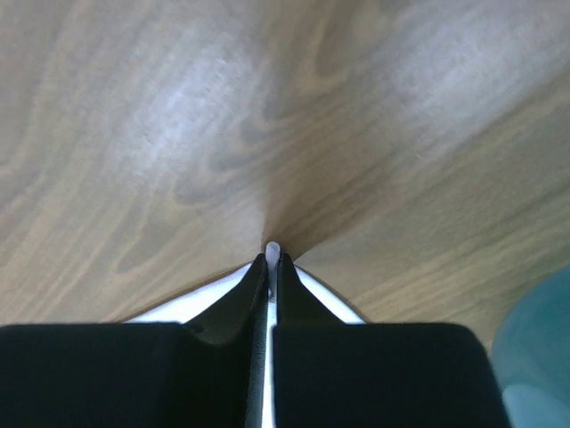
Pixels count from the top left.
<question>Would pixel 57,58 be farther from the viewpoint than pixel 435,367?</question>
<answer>yes</answer>
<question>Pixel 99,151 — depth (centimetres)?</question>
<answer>12.9cm</answer>
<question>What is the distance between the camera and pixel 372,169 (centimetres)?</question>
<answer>12.3cm</answer>
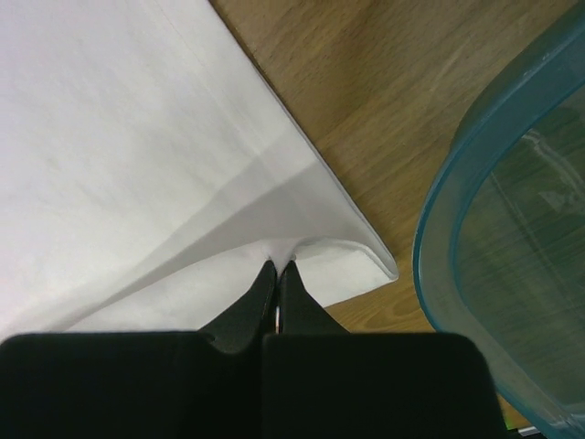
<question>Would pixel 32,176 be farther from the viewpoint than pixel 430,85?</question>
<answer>yes</answer>
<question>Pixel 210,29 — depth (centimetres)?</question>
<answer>15.3cm</answer>
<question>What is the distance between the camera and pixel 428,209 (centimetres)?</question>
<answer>10.5cm</answer>
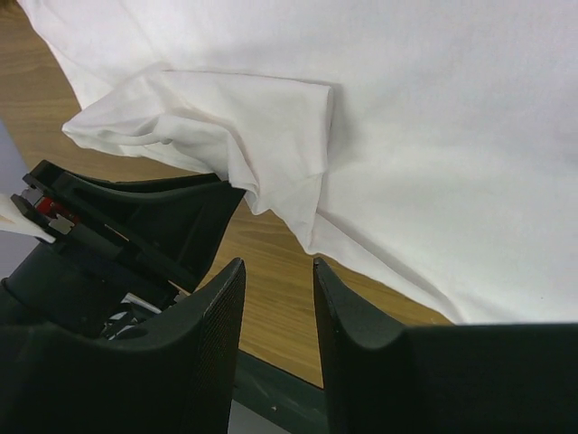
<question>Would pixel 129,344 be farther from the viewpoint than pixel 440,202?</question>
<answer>no</answer>
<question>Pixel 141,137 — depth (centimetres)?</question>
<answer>24.5cm</answer>
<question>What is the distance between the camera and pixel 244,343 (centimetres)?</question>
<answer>41.8cm</answer>
